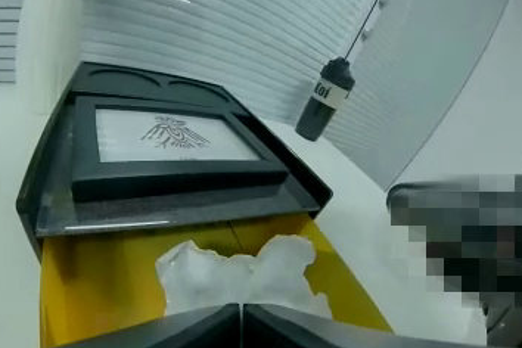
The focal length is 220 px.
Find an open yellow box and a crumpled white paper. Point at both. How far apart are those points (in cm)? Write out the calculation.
Open yellow box: at (86, 295), depth ≈ 11.5 cm
Crumpled white paper: at (238, 267), depth ≈ 12.3 cm
Difference in the image plane ≈ 9.6 cm
Depth difference = 12.3 - 11.5 = 0.8 cm
Total distance = √(difference in the image plane² + depth difference²) = √(9.6² + 0.8²) = 9.6 cm
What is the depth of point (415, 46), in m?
0.590
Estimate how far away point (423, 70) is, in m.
0.697
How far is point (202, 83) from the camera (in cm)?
29.6
